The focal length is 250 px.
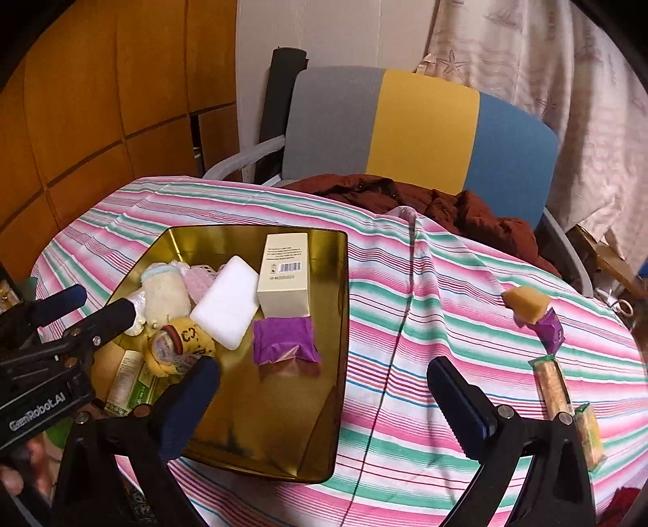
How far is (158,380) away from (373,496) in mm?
232

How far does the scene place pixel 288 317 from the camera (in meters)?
0.261

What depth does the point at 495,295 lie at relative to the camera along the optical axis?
319mm

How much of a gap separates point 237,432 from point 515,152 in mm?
1085

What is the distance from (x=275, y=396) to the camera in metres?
0.214

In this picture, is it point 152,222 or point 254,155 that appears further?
point 254,155

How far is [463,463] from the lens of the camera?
16.1 cm

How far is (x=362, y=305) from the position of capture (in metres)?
0.292

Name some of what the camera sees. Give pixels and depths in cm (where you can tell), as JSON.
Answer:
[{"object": "white foam block", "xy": [227, 306], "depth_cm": 23.8}, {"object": "purple packet", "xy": [284, 341], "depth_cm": 21.8}, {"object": "barcode", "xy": [290, 267], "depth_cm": 25.8}, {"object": "purple wrapper", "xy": [552, 329]}, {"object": "yellow sponge", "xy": [527, 309], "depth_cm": 26.8}, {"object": "gold tin tray", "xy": [340, 324]}]

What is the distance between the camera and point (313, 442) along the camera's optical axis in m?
0.184

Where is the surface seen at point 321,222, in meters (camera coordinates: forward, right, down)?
(0.417, -0.003, -0.104)

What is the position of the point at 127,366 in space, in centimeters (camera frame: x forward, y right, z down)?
(17.6, -18.8, 8.0)

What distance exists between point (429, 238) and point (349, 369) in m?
0.288

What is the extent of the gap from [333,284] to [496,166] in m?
0.834

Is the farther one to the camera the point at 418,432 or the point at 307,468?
the point at 418,432

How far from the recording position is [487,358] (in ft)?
0.812

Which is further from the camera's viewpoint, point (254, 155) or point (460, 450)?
point (254, 155)

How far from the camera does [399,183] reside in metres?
0.847
